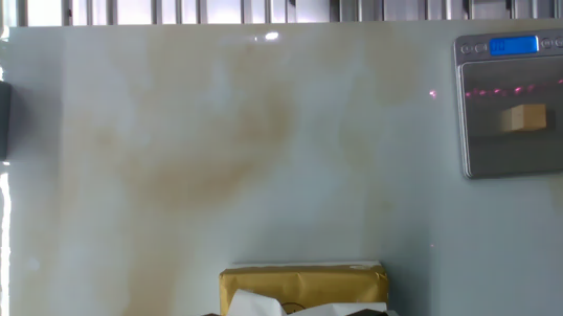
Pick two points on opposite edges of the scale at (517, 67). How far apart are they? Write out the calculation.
Real size ≈ 12.1 cm
Opposite edges: (515, 32), (526, 172)
Size in the image = √((526 − 515)² + (172 − 32)²) = 140 px
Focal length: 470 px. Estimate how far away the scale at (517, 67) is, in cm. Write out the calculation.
Depth = focal length × real size / size in the image = 470 × 12.1 / 140 = 40.6 cm
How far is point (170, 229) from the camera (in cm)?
41.5
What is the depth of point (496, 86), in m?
0.407
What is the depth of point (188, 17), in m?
0.418
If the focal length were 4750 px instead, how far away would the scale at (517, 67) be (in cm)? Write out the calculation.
Depth = focal length × real size / size in the image = 4750 × 12.1 / 140 = 410.5 cm
